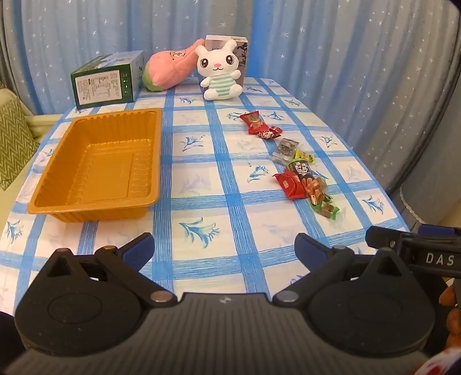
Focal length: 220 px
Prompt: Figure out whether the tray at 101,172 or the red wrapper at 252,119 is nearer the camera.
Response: The tray

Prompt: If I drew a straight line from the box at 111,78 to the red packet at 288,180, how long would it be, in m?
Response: Roughly 0.56 m

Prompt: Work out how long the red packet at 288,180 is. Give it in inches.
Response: Roughly 2 in

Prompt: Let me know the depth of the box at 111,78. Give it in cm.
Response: Roughly 52 cm

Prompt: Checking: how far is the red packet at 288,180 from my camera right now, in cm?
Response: Roughly 37 cm

